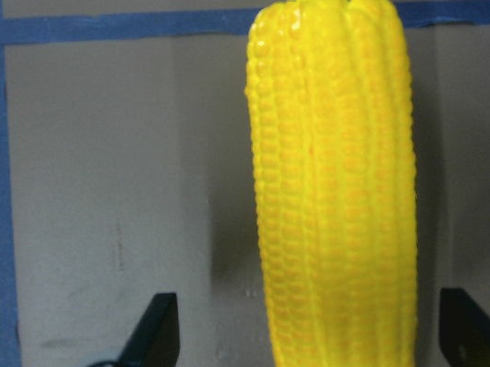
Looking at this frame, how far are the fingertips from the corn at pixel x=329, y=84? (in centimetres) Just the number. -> 8.8
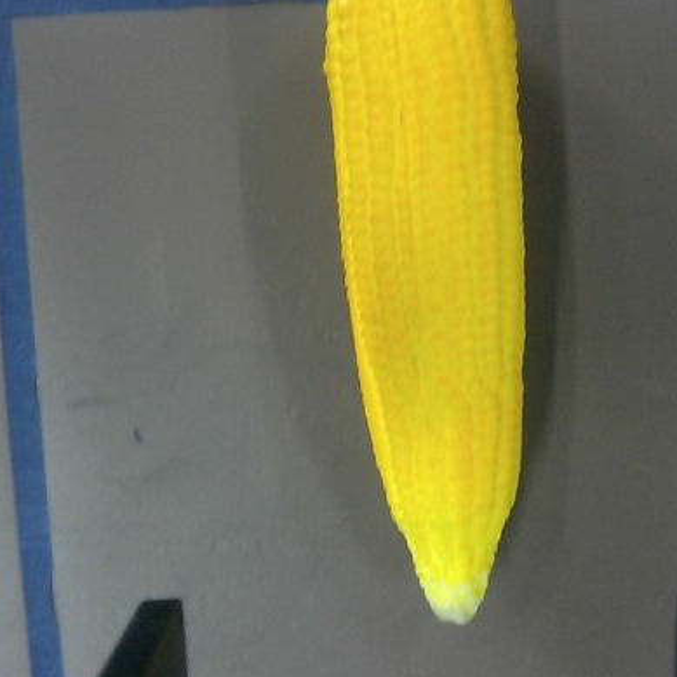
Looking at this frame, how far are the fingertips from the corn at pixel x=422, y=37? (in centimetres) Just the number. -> 13.3
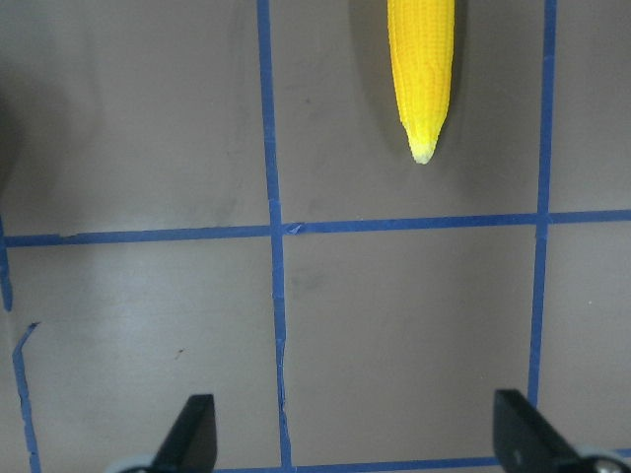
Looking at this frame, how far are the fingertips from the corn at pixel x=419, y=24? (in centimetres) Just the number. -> 28.4
